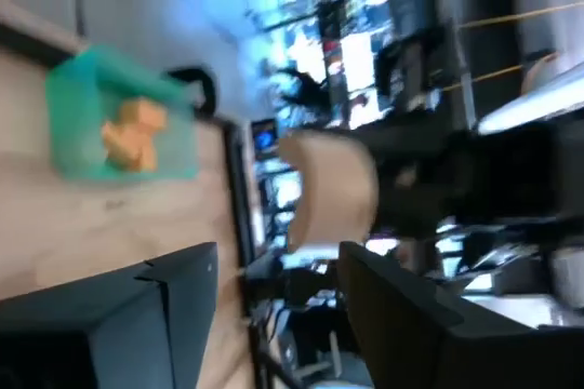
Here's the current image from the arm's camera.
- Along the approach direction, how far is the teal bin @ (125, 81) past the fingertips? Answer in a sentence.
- Projected onto the approach axis, the distance from the fingertips to the teal bin @ (125, 81) comes to 32.9 cm.
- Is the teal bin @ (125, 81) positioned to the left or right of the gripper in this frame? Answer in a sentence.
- Relative to my fingers, the teal bin @ (125, 81) is on my left.
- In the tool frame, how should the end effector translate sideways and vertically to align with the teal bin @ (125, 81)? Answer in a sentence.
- Aligning the claw with the teal bin @ (125, 81) in the gripper's own frame takes 15.3 cm left and 4.4 cm up.
